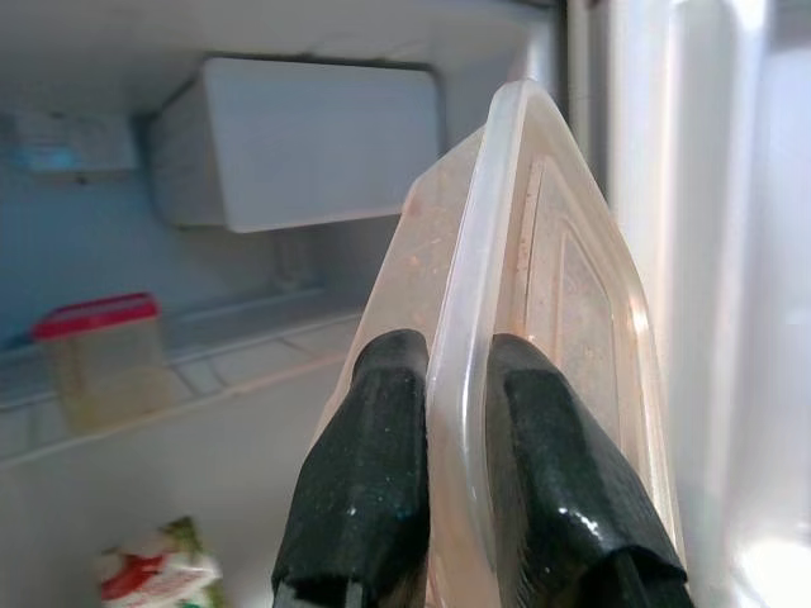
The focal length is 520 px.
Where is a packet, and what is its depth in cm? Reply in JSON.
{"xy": [151, 583], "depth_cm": 35.1}
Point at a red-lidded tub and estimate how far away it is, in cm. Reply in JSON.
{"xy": [102, 360], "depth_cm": 30.7}
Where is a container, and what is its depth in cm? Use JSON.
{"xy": [558, 291], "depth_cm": 16.5}
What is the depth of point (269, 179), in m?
0.329
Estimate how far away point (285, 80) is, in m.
0.315
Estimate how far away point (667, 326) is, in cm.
31.9
